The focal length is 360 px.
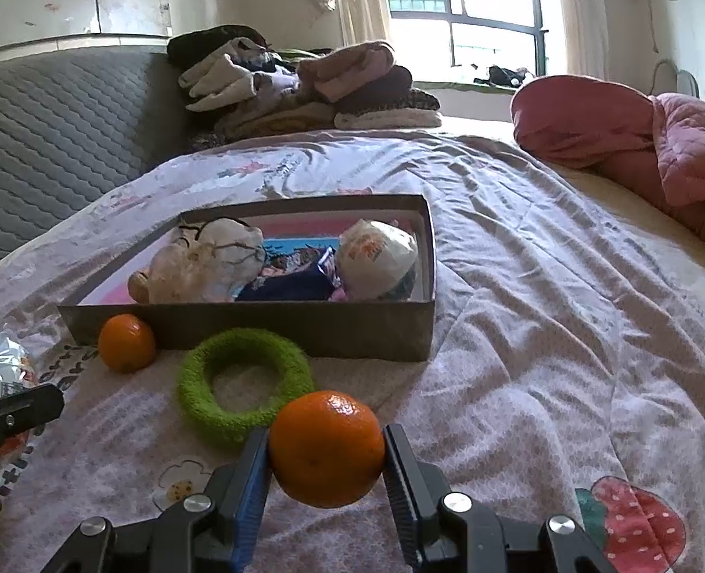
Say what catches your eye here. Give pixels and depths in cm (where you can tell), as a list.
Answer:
- box [275, 326]: 20.1 cm
- pink quilt [679, 162]

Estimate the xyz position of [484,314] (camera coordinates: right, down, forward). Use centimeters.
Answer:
(8.7, 1.6, 22.5)

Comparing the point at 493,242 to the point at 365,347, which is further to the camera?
the point at 493,242

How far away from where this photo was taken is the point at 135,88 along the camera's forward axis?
3.299 feet

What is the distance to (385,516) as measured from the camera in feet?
0.384

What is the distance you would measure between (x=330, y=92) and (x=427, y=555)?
1336mm

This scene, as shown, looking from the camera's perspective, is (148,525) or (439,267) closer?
(148,525)

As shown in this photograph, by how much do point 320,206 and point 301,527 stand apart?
340 mm

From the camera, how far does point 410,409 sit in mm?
163

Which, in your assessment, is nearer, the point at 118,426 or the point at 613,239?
the point at 118,426

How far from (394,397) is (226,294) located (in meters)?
0.132

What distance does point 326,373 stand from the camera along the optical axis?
191mm

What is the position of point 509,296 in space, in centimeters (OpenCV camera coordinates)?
(11.3, 0.4, 24.1)

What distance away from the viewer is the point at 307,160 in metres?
0.697

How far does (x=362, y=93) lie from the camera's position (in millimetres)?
1159

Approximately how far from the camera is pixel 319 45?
2353mm

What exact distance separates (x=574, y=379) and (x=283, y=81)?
4.951 feet

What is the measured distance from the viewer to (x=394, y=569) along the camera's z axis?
0.319ft
